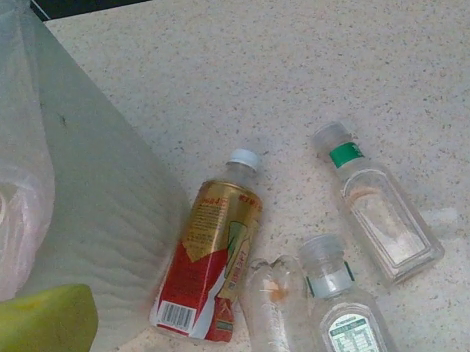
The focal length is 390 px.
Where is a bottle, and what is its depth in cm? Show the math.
Pixel: (390, 228)
Edge pixels: (320, 128), (419, 271)
Apparent size = √((419 − 320)² + (271 − 128)²) = 174 px
Physical size ≈ 16.0 cm
Depth = focal length × physical size ÷ apparent size = 390 × 16.0 ÷ 174 = 35.9 cm
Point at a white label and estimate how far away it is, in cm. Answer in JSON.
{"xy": [352, 336], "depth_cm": 29.7}
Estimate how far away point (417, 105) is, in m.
0.436
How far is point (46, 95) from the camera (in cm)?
20.0
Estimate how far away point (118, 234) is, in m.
0.273
